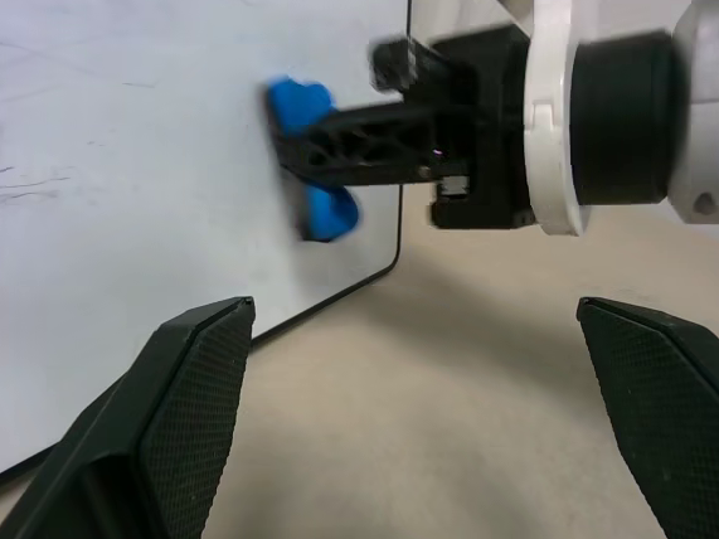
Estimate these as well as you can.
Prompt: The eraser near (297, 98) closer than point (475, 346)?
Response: yes

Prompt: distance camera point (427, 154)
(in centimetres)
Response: approx. 14.6 centimetres

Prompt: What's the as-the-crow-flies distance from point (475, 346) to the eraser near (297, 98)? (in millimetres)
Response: approx. 131 millimetres

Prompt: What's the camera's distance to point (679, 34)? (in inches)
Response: approx. 4.8 inches

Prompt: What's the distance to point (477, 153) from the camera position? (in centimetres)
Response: approx. 14.2 centimetres

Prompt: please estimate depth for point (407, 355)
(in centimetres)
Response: approx. 21.3 centimetres

